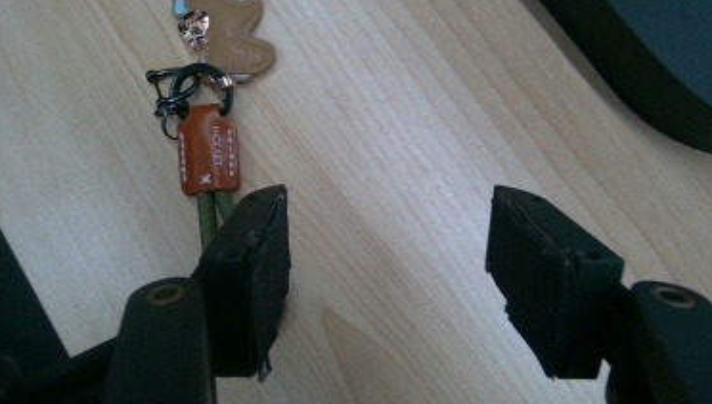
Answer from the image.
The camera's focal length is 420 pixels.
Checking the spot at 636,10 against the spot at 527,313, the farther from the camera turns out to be the spot at 636,10.
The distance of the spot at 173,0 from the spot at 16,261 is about 5 inches.
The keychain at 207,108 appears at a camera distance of 7 inches.
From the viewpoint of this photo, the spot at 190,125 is 7 inches away.
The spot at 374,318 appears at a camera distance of 7 inches.
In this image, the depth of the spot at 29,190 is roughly 7 inches.
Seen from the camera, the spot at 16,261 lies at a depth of 7 inches.
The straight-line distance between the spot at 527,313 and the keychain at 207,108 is 6 inches.
